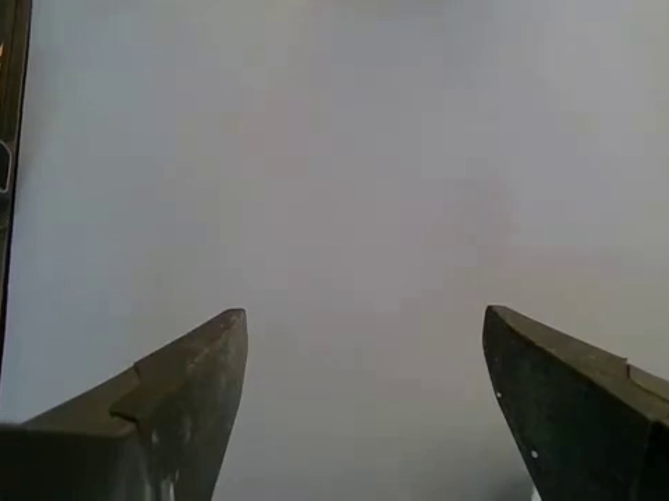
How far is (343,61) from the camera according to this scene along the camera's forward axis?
1.249ft

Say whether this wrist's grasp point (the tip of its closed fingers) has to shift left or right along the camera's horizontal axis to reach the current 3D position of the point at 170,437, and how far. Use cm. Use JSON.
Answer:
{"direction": "left", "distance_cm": 3.2}

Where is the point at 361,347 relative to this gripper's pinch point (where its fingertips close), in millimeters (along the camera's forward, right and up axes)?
(165, 7, -40)

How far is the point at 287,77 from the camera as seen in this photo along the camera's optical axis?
0.373 m

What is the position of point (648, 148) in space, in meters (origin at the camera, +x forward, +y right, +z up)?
(0.339, 0.236, 0.077)

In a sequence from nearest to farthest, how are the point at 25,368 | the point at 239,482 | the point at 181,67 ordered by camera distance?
the point at 239,482
the point at 25,368
the point at 181,67

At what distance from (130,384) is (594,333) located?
0.929 feet

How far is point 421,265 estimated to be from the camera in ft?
0.976

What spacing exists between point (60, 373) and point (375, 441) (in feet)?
0.626

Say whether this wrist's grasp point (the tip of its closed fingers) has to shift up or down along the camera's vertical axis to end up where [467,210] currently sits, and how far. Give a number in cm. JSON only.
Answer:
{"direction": "up", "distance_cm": 4.6}

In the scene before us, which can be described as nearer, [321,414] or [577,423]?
[577,423]

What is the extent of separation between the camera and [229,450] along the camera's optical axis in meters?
0.249

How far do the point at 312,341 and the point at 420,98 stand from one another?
213 millimetres

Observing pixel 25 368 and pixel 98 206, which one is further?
pixel 98 206

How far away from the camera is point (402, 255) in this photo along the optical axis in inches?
11.85

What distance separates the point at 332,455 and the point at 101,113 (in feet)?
1.018

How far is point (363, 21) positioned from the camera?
40.3cm

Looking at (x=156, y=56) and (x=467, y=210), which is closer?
(x=467, y=210)

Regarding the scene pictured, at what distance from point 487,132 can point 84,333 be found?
1.029 feet

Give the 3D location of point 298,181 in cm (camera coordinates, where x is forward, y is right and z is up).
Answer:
(32.8, -2.6, 5.0)

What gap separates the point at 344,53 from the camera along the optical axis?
1.263 ft

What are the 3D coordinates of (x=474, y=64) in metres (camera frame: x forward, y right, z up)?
(0.377, 0.117, 0.155)

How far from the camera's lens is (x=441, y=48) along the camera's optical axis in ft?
1.270

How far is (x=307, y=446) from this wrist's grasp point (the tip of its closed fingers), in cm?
16.8

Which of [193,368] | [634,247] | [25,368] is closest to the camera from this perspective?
[193,368]

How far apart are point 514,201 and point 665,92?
0.571 feet

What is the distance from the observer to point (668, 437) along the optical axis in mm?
59
